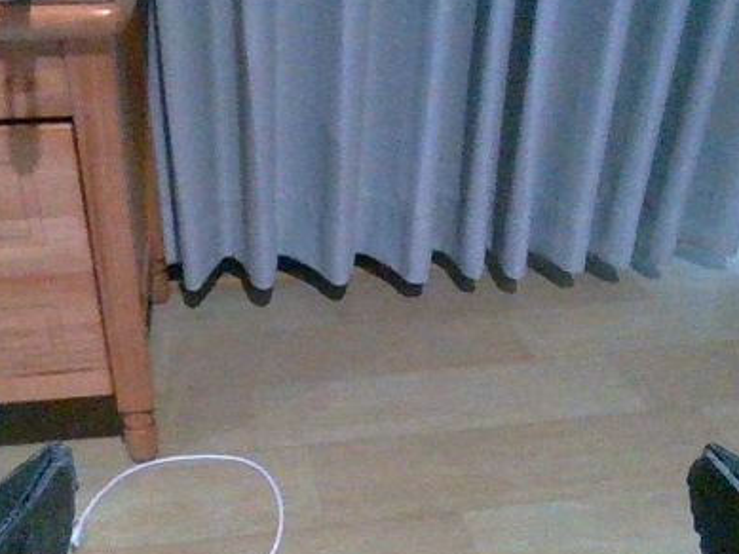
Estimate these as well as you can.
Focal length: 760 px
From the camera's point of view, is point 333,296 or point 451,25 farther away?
Point 333,296.
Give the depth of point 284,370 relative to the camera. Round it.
108cm.
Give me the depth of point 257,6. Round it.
88cm.
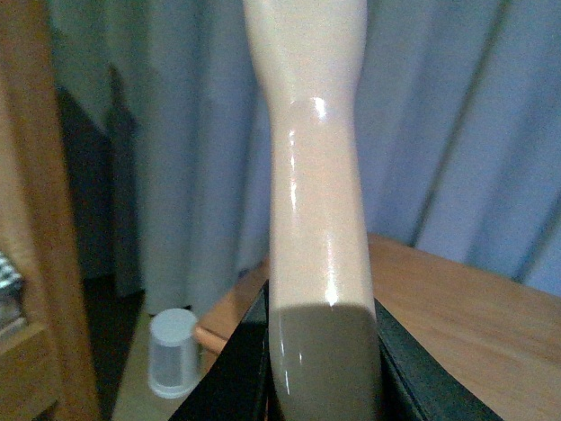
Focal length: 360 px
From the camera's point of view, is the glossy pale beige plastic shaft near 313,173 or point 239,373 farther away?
The glossy pale beige plastic shaft near 313,173.
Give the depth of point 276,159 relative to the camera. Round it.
9cm.
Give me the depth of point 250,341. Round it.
7cm.
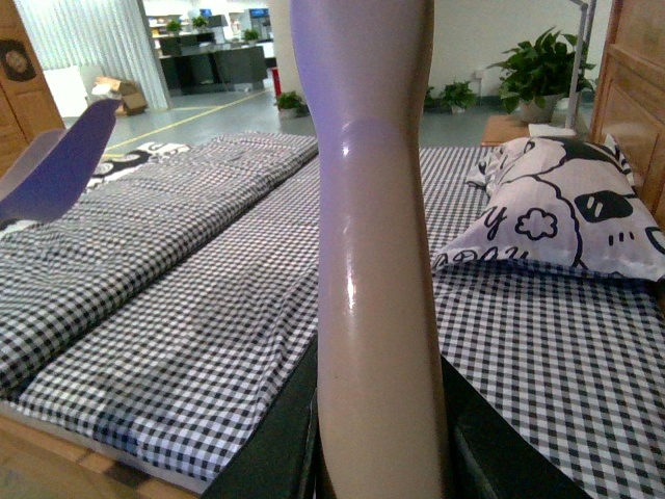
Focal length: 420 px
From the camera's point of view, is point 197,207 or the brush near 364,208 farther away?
Point 197,207.
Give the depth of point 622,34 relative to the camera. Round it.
127cm.
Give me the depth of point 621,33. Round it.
128cm.
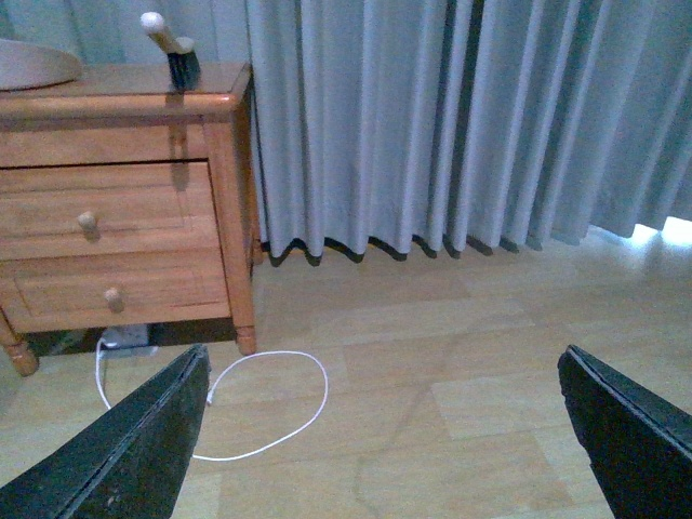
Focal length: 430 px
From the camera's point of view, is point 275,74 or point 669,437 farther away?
Point 275,74.
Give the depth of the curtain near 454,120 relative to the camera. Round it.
94cm.
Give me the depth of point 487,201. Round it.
101cm.
